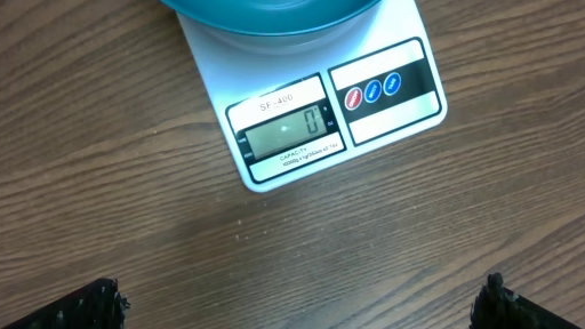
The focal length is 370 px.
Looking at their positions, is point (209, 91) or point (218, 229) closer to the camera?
point (209, 91)

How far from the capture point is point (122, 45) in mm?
265

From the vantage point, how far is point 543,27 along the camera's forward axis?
275mm

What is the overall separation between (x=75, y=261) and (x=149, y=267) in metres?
0.05

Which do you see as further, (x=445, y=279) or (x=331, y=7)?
(x=445, y=279)

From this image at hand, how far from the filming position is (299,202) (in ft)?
0.88

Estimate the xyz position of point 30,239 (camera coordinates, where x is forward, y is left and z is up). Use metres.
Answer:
(0.263, 0.184, -0.053)

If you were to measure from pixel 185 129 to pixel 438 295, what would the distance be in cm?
22.3

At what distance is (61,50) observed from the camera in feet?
0.86

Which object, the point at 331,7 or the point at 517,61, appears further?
the point at 517,61

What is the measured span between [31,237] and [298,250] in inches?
7.41

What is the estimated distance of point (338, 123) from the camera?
253 mm

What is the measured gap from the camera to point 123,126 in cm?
26.5

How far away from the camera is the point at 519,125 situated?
10.81 inches

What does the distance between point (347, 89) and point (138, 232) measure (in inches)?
6.98

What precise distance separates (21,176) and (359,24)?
255mm

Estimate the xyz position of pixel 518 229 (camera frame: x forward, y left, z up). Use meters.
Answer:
(0.275, -0.172, -0.049)

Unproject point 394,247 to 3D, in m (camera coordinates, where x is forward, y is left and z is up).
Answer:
(0.272, -0.076, -0.062)

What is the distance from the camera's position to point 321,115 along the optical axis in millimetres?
251

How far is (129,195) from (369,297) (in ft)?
0.62

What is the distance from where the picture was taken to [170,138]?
26.6 cm
